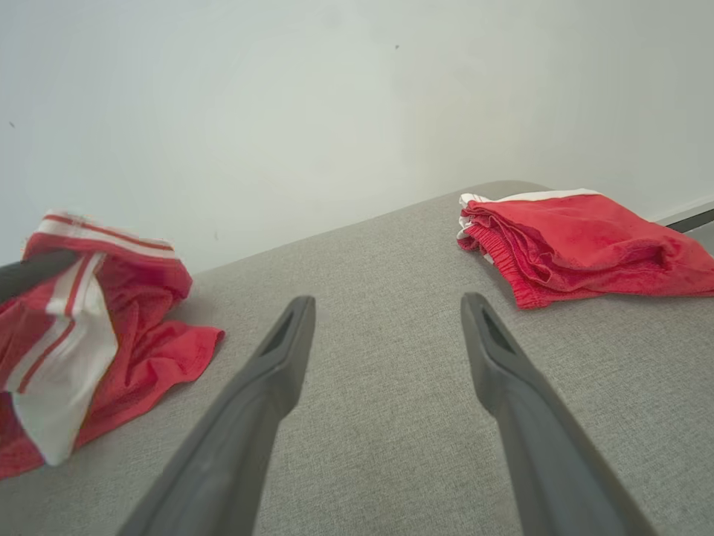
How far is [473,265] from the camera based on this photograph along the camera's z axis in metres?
0.321

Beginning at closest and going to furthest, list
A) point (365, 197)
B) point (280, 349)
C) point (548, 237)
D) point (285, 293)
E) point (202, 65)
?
point (280, 349) < point (548, 237) < point (285, 293) < point (202, 65) < point (365, 197)

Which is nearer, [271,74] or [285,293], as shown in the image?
[285,293]

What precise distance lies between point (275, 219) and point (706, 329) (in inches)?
23.90

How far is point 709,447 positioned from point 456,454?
129 mm

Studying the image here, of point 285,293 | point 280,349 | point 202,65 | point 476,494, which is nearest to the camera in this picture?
point 280,349

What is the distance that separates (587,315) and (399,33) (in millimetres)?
533

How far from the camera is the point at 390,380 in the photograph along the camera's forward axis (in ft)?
0.777

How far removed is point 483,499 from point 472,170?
0.613 metres

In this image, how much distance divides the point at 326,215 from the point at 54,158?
0.410 meters

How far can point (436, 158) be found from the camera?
659 mm

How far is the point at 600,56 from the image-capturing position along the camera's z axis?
2.018ft

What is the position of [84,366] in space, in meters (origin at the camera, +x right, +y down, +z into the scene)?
(-0.177, 0.065, 0.248)

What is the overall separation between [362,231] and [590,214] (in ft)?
0.849

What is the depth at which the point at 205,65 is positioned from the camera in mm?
568

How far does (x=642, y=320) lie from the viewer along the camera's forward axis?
0.220 metres

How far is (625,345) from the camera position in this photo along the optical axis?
209mm

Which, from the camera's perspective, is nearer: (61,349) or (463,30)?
(61,349)

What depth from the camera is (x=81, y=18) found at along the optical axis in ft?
1.738

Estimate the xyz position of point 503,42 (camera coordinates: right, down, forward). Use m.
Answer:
(0.244, -0.375, 0.596)

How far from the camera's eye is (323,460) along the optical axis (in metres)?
0.204

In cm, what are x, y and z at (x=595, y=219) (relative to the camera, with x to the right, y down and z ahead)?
(19.2, -4.0, 27.3)

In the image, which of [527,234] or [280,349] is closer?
[280,349]
